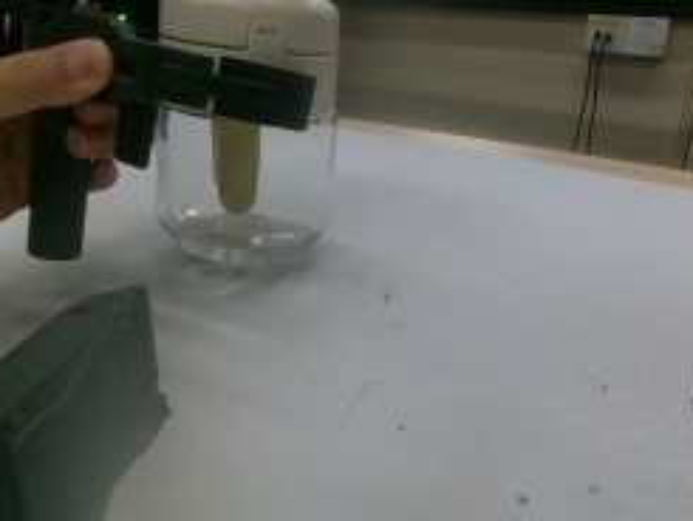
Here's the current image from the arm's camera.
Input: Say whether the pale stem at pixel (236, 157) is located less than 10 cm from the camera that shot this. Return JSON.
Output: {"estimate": false}
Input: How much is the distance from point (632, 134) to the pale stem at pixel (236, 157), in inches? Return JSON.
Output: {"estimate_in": 53.4}
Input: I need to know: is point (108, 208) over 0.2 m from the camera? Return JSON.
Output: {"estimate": true}
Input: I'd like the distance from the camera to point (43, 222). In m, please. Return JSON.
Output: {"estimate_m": 0.280}
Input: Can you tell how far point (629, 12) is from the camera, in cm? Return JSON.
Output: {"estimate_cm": 129.1}
